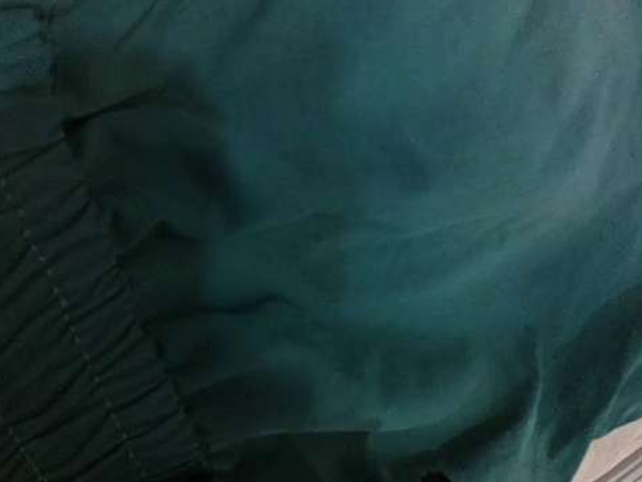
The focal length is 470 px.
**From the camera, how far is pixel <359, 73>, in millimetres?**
94 millimetres

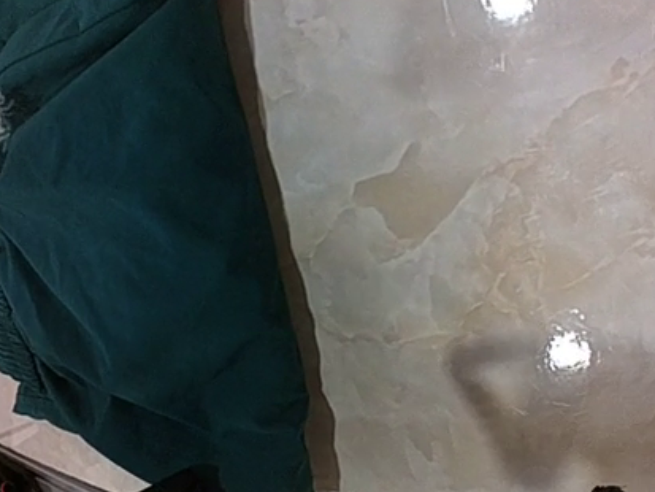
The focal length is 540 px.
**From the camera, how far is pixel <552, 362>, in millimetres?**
170 millimetres

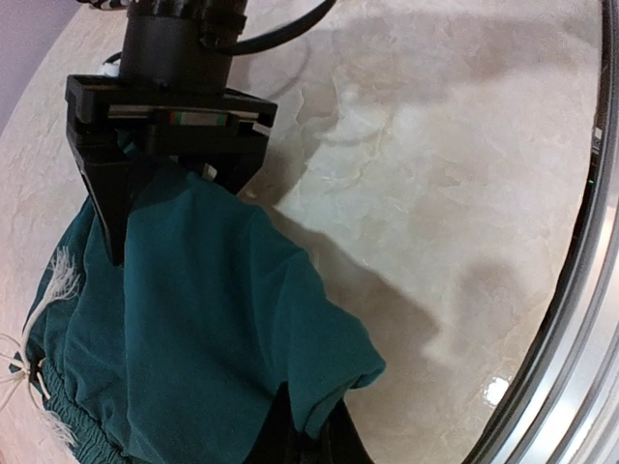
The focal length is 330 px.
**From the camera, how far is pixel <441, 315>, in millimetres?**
172 millimetres

